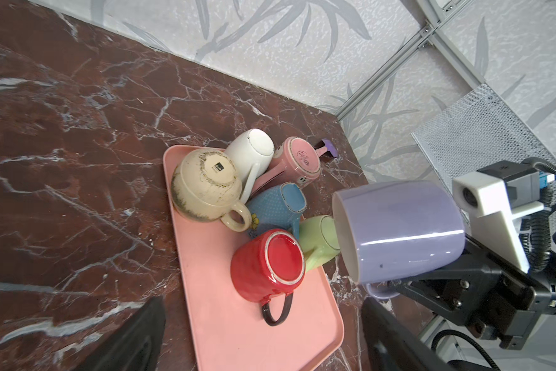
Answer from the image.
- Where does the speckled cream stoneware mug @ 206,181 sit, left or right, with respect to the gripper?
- My answer: left.
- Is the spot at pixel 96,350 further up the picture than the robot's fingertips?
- No.
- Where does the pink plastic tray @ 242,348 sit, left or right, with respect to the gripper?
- My answer: left.
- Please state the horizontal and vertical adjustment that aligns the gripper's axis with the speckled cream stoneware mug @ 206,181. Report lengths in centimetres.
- It's 7.4 centimetres left and 2.9 centimetres down in the gripper's frame.
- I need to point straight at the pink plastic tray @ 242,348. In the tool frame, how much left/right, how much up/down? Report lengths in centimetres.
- To center the pink plastic tray @ 242,348 on the tool axis, the gripper moves 3.0 centimetres left and 23.0 centimetres down.
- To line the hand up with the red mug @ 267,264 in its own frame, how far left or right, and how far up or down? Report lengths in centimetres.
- To line the gripper up with the red mug @ 267,264 in its own frame, it should move 0.5 centimetres right and 12.0 centimetres down.
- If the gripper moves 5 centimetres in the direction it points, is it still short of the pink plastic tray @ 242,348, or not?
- yes
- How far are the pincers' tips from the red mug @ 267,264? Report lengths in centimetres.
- Approximately 19.0 centimetres.
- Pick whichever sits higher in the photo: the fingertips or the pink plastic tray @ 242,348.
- In the photo, the fingertips appear higher than the pink plastic tray @ 242,348.
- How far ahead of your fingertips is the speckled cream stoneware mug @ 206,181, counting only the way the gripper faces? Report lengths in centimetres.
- 19.4 centimetres.
